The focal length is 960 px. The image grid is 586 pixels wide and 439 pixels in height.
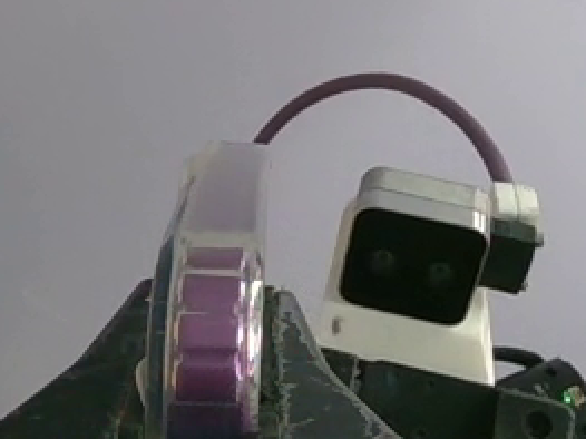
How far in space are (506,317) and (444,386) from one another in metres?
0.565

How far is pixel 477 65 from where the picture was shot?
0.827 meters

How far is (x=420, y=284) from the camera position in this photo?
0.303 meters

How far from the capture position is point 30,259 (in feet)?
2.693

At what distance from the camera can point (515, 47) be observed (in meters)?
0.828

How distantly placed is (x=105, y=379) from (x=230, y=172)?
0.034 metres

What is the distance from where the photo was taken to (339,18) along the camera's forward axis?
81.8cm

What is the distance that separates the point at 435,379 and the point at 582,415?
107 millimetres

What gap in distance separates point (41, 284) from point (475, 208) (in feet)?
1.953

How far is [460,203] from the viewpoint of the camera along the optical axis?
0.298 meters

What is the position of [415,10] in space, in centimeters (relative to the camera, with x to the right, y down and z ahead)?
(10.6, -18.2, 82.1)

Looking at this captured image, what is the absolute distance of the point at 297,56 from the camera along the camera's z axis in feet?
2.685

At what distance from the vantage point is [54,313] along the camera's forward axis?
82.5 centimetres

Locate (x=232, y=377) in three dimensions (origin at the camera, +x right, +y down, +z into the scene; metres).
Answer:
(-0.006, 0.016, 0.097)

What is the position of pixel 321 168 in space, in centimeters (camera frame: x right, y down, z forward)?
(2.4, -4.5, 82.2)

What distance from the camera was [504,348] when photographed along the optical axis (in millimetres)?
768

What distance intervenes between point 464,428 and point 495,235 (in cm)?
5.9
